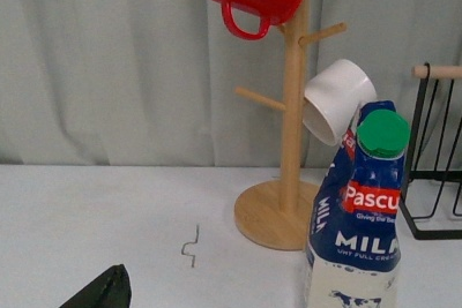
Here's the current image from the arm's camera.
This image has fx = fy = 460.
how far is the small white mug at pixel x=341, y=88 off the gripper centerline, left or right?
right by 0.07 m
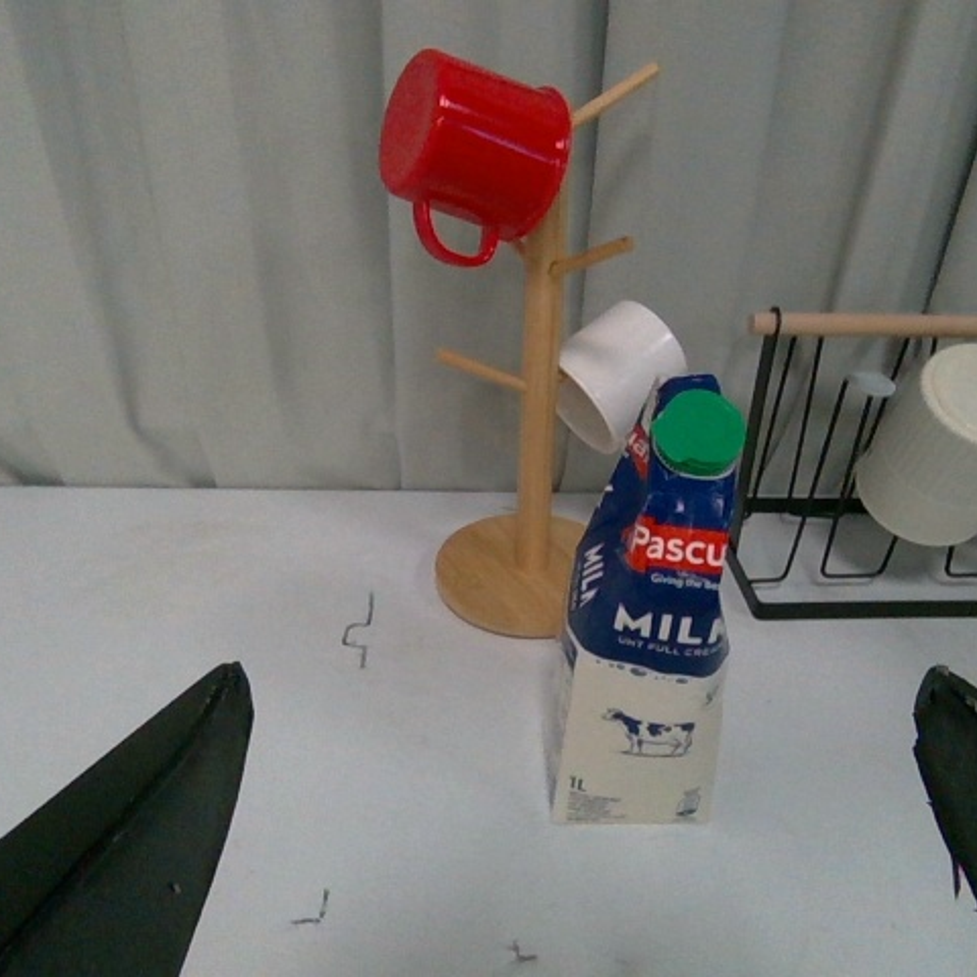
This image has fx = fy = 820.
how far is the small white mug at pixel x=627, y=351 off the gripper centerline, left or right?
right by 0.07 m
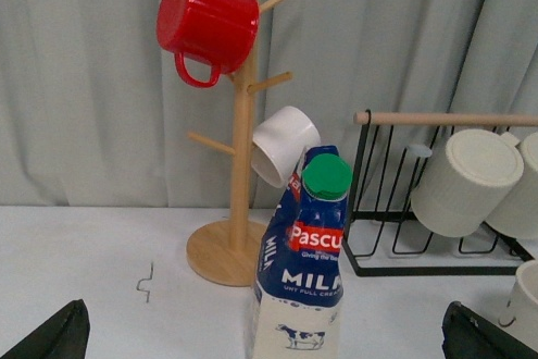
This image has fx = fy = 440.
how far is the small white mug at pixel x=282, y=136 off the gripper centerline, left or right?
right by 0.06 m
